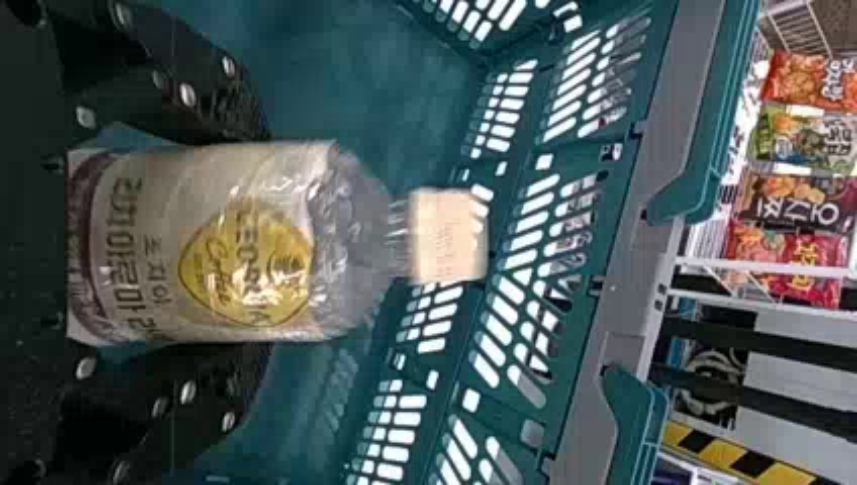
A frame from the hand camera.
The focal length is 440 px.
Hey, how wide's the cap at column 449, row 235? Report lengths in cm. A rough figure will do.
3 centimetres.
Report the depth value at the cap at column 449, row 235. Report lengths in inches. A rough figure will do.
6 inches.
